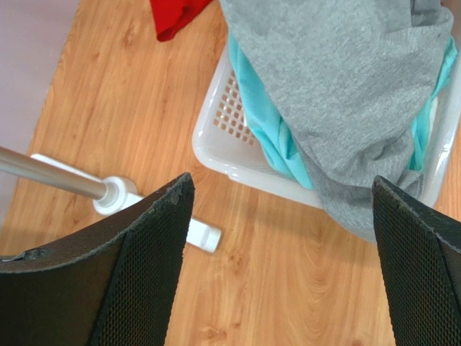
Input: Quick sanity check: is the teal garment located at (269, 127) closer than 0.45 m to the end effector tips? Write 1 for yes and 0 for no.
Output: 1
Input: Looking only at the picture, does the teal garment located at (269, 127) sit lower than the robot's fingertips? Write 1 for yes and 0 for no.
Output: 0
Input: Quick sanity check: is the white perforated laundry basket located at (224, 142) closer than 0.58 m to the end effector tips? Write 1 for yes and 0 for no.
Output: 1
